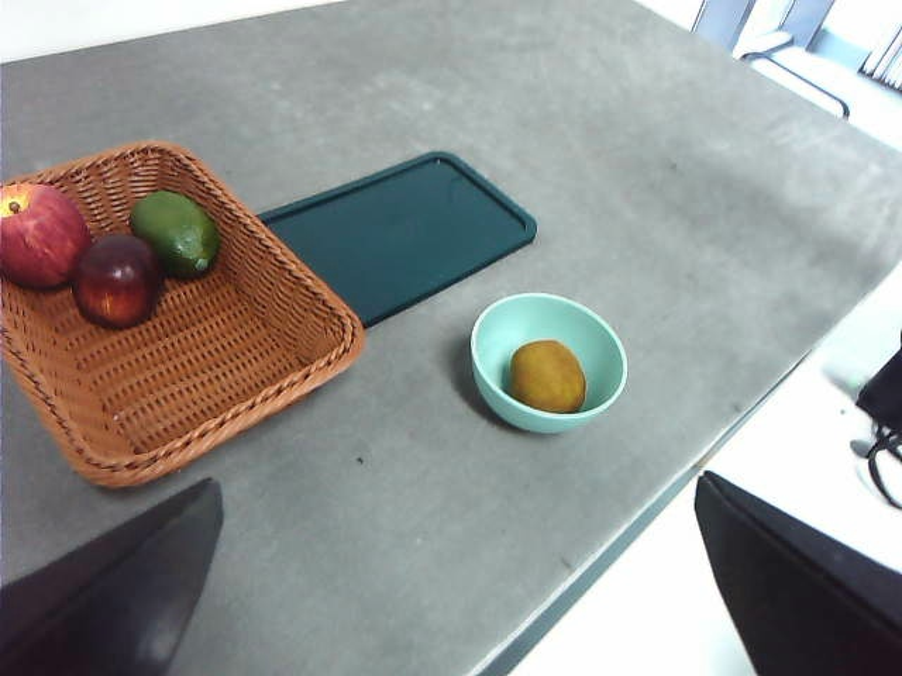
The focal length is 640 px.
1. Distance from the end of the fingers to the avocado at (176, 233), please. [cm] Number only.
44.2
2. Determine how far the end effector tips are from the plum at (117, 279). [cm] Number only.
41.3
